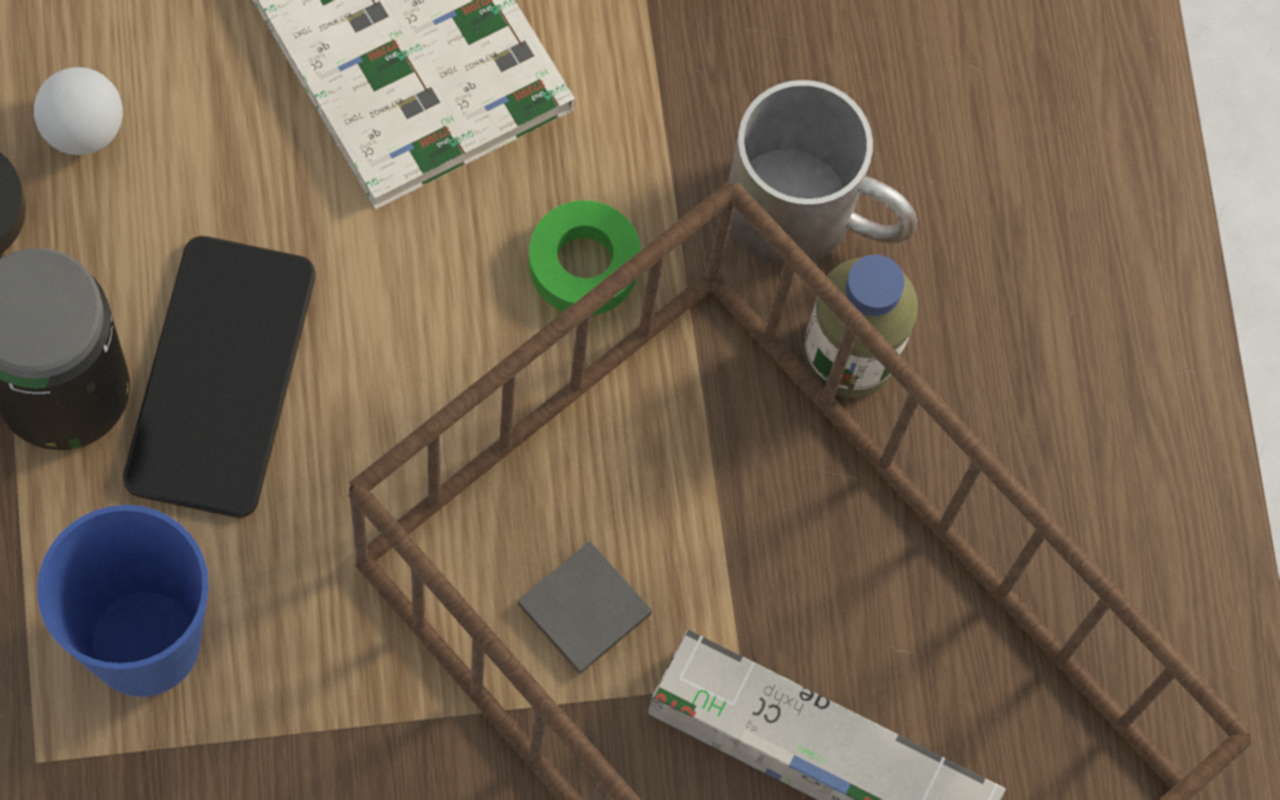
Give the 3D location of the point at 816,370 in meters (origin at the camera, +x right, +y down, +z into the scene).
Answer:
(0.099, -0.016, 1.711)

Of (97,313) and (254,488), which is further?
(254,488)

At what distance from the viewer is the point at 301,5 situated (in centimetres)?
176.3

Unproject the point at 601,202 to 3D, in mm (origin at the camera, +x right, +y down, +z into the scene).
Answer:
(-22, -113, 1753)

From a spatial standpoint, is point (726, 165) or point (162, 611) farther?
point (726, 165)

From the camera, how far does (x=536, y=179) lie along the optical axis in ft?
5.757

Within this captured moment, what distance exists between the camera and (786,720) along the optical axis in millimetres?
1620

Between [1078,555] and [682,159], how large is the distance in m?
0.363

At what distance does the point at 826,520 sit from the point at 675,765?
0.163 meters

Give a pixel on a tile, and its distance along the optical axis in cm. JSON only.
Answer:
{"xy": [584, 607], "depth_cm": 166.6}

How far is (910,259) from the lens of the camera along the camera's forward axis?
1753 millimetres

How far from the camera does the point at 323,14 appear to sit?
69.35 inches

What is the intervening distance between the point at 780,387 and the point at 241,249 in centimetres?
31.3

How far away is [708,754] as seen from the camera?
1.653 metres

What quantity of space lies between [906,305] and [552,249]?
209 mm

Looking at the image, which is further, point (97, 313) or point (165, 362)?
point (165, 362)

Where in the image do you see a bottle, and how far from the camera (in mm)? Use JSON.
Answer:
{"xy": [878, 306], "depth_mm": 1622}

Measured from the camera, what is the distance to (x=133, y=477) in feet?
5.494

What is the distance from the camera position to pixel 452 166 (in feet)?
5.750
